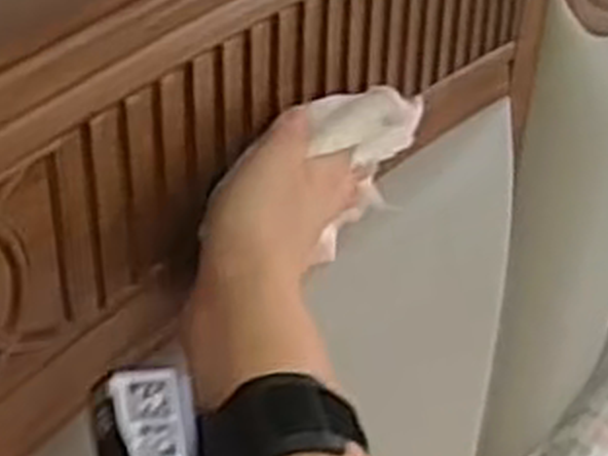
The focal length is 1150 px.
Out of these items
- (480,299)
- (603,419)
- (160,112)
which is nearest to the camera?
(160,112)

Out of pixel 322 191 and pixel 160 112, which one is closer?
pixel 160 112

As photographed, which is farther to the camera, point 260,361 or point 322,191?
point 322,191

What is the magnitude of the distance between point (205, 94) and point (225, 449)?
16.1 cm

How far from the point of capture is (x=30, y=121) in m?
0.415

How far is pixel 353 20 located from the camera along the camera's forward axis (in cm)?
59.3

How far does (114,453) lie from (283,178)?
0.152 m

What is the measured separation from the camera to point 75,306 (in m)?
0.492

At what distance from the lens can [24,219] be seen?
0.441m

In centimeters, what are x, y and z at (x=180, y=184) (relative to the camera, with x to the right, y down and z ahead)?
(-5.6, -2.0, 51.6)

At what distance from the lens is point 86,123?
44.5cm

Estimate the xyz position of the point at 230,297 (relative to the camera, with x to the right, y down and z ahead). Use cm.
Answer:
(-3.0, 2.8, 47.2)

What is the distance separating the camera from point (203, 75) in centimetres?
49.6

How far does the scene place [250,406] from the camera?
1.429 ft

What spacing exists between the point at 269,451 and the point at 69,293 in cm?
12.0

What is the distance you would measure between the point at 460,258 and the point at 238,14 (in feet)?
1.283

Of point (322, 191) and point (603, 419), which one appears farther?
point (603, 419)

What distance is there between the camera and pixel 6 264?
44.4 cm

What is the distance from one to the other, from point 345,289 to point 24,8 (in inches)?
17.56

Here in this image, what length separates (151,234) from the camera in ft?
1.697

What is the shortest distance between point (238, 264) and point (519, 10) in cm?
39.3

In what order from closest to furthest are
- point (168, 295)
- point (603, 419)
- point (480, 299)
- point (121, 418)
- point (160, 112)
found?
point (121, 418)
point (160, 112)
point (168, 295)
point (480, 299)
point (603, 419)

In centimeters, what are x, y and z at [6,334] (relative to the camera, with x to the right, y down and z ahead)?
(-11.8, 4.2, 46.1)
